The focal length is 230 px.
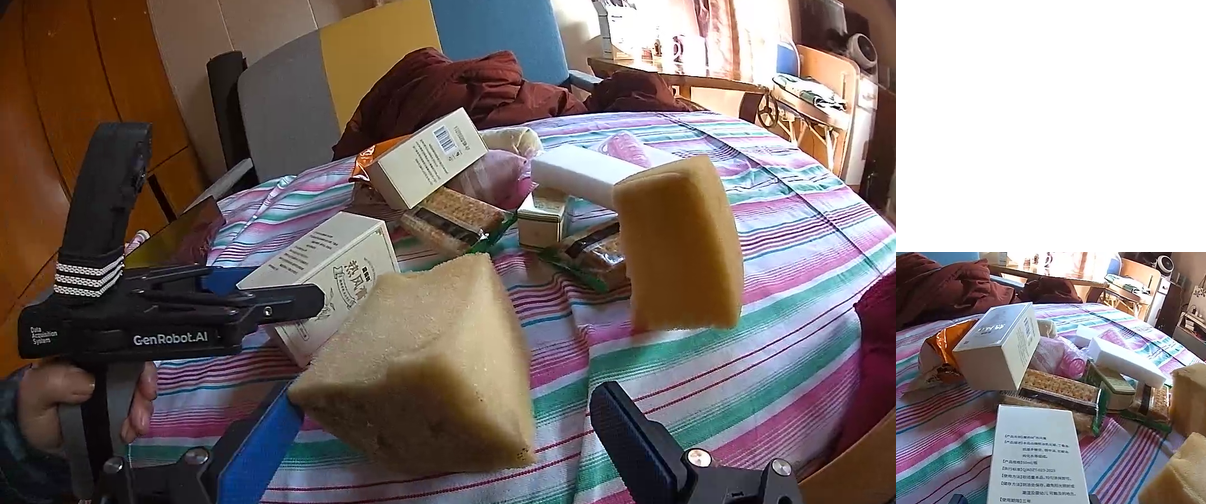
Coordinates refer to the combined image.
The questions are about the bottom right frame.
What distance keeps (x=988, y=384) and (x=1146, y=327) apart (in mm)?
592

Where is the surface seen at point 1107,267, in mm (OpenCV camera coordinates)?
(476, -947, 1689)

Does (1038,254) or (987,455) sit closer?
(987,455)

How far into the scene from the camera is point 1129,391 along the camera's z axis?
233 millimetres

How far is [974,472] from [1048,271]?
1438 mm

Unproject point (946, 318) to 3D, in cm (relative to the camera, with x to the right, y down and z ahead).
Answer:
(-19.7, -12.8, 40.0)

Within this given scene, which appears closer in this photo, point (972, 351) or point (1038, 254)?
point (972, 351)

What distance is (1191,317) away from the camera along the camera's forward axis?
227.1 centimetres

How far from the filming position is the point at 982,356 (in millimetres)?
187

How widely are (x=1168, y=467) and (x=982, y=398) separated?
0.605 feet

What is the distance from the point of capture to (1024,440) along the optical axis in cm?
12.2

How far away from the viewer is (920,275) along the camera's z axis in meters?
0.322

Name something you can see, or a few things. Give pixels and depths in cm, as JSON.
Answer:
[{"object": "white box", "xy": [1038, 475], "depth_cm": 10.4}, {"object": "white foam block", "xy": [1126, 361], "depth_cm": 25.7}, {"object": "cream box", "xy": [999, 346], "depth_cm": 17.8}]

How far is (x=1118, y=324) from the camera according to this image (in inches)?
22.27

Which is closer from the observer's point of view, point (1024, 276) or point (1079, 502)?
point (1079, 502)

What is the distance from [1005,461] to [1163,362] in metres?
0.424

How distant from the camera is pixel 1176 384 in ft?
0.773

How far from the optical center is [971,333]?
8.27 inches
